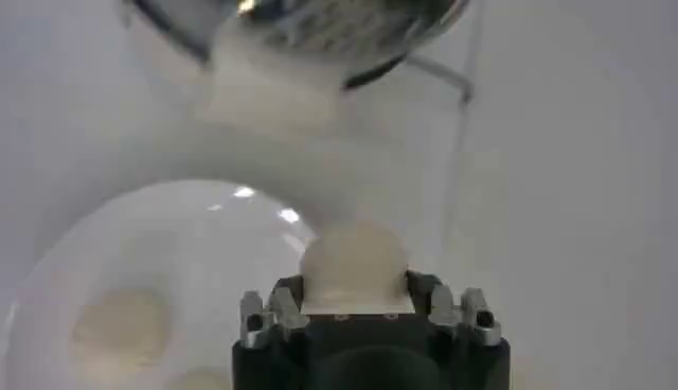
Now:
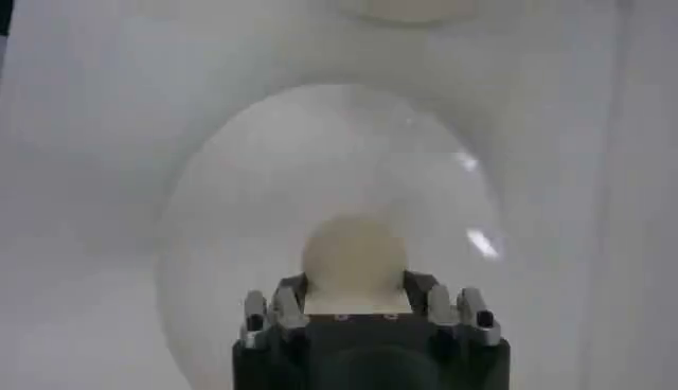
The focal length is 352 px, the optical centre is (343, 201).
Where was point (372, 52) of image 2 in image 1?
[231, 147]
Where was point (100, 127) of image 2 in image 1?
out of view
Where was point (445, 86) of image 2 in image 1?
[297, 175]
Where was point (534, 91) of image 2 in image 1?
[377, 178]
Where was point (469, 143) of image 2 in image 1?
[317, 222]
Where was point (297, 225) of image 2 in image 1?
[149, 297]
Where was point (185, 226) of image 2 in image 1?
[34, 303]
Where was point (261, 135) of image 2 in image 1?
[117, 222]
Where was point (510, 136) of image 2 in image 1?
[354, 215]
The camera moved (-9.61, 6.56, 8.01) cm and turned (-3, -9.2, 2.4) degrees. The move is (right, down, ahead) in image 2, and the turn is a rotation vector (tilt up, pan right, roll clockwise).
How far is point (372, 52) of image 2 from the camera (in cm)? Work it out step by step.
In image 1: (231, 147)
Lens distortion: small
Corrected for the turn = (231, 147) rotated by (3, 9.2, -2.4) degrees = (288, 134)
Disparity in x = 288 - 372 = -84 px
Pixels from centre = 288 - 343 = -55 px
Depth = (focal length * move right - pixels from centre * move ahead) / disparity = (352 * (-9.61) - (-55) * 8.01) / (-84) = (-3382.72 - (-440.55)) / (-84) = -2942.17 / (-84) = 35.0 cm
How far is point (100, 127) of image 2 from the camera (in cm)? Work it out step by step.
In image 1: out of view, so can't triangulate
Estimated depth ~ 27.7 cm
